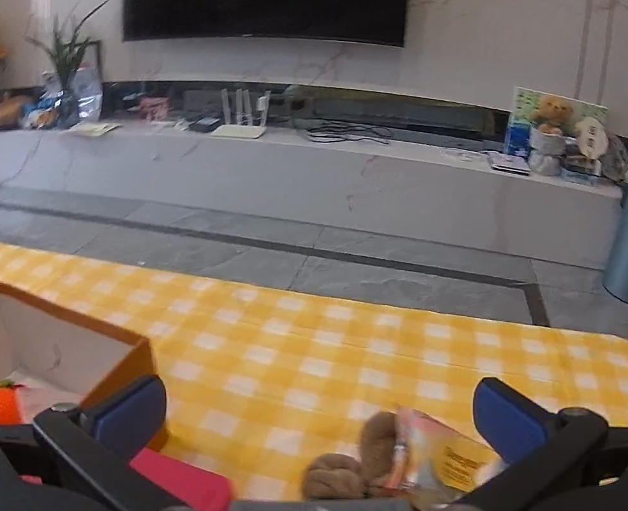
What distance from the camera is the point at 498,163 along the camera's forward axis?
1.606 metres

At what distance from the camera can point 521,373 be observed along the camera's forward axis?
1.578 feet

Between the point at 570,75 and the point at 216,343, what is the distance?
164.7 cm

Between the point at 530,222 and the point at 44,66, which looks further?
the point at 44,66

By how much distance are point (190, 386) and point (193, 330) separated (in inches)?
3.71

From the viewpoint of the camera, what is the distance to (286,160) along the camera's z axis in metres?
1.684

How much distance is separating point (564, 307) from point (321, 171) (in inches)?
36.84

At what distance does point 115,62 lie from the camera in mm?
1917

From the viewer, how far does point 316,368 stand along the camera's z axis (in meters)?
0.486

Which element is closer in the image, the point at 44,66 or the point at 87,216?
the point at 87,216

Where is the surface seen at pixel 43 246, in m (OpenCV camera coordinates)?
(-0.977, -0.035, 1.535)

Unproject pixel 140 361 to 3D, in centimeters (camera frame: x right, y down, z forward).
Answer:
(-12.8, 7.8, 33.1)

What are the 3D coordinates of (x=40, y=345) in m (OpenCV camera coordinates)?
(-0.261, 0.085, 0.399)

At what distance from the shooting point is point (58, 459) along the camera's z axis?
2.81 inches

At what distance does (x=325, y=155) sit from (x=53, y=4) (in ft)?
5.160

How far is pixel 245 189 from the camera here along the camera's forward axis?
1770 millimetres

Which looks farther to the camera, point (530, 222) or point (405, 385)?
point (530, 222)

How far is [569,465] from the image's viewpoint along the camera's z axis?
0.066 metres

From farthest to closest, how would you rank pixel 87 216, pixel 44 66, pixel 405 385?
pixel 44 66 → pixel 87 216 → pixel 405 385

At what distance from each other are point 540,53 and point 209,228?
1383 mm

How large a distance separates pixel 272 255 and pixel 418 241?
0.525 metres

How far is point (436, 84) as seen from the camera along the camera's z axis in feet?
5.471

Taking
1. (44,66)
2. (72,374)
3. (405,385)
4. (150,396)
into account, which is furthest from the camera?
(44,66)
